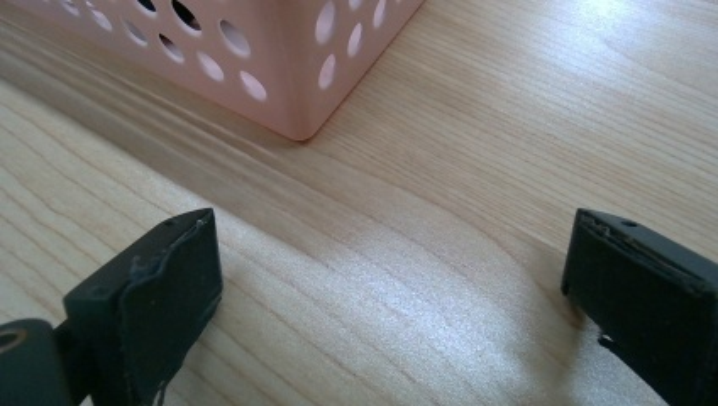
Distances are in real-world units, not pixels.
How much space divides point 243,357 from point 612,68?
154 mm

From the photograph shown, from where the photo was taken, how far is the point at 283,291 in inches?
3.81

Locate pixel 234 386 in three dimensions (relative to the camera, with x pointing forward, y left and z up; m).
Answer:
(0.087, 0.029, -0.044)

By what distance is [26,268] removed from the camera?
0.329 feet

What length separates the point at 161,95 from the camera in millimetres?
128

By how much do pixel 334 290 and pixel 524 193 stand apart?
6.3cm

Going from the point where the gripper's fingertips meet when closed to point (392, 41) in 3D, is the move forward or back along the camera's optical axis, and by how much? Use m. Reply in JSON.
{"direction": "forward", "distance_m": 0.026}

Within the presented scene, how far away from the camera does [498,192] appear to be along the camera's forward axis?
11.0 cm

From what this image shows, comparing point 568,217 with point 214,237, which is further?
point 568,217

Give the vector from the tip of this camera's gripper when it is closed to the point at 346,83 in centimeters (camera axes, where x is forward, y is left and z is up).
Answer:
(0.5, 1.3, 4.4)

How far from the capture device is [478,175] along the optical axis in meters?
0.11

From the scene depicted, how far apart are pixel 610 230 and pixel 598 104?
74mm

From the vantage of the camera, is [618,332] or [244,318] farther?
[244,318]

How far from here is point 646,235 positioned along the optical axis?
2.67 inches

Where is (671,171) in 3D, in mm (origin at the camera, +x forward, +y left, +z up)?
(113, -96, 10)

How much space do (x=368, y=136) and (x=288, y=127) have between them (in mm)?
26

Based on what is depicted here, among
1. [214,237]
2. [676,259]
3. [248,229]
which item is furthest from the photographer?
[248,229]

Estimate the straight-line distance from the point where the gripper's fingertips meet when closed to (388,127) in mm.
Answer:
32

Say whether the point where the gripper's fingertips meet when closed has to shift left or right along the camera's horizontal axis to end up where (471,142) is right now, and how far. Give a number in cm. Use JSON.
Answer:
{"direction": "right", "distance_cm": 2.7}

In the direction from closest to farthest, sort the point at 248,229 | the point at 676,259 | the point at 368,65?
the point at 676,259 → the point at 248,229 → the point at 368,65

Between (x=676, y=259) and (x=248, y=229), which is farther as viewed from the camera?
(x=248, y=229)

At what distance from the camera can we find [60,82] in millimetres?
131

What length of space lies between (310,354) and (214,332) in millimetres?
25

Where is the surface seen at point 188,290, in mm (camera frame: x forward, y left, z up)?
(72, 33, -17)

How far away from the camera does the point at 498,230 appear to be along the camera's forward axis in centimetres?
10.4

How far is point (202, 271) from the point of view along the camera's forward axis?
0.252ft

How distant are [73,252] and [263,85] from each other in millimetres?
71
